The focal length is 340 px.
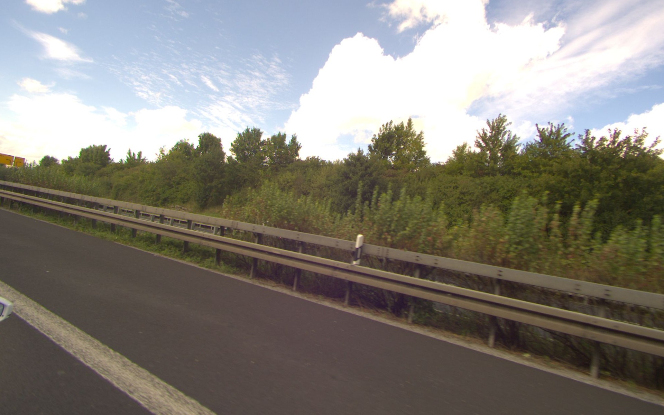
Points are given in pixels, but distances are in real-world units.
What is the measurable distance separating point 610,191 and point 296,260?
22.4 meters

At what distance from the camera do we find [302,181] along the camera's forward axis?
40.2m

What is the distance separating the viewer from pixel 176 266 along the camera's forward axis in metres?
7.54

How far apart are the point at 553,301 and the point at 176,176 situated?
53.6 m

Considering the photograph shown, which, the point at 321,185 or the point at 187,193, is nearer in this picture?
the point at 321,185

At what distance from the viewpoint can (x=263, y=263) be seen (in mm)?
8704

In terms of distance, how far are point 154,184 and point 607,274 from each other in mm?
59528

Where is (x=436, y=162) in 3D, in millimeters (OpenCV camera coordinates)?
(10669, -5375, 35336)

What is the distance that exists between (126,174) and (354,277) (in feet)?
244

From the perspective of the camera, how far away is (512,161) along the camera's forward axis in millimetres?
29031

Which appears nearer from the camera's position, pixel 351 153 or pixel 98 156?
pixel 351 153

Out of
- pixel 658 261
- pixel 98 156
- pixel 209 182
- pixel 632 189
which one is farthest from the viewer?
pixel 98 156

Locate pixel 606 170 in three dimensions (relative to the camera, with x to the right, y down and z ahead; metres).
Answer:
(16.77, -2.74, 20.94)

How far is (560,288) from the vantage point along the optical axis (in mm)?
4925

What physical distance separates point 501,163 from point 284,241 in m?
26.4

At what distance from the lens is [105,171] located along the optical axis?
2812 inches

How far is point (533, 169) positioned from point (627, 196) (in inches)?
301

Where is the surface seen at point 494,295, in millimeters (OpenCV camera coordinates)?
(2445, 1153, 5183)

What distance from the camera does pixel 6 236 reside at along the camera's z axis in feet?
27.5

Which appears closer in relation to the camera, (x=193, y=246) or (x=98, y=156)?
(x=193, y=246)

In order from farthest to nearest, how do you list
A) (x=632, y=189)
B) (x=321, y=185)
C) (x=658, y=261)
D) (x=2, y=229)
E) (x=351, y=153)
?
(x=321, y=185) → (x=351, y=153) → (x=632, y=189) → (x=2, y=229) → (x=658, y=261)

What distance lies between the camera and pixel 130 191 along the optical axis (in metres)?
57.3

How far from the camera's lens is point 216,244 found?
8415mm
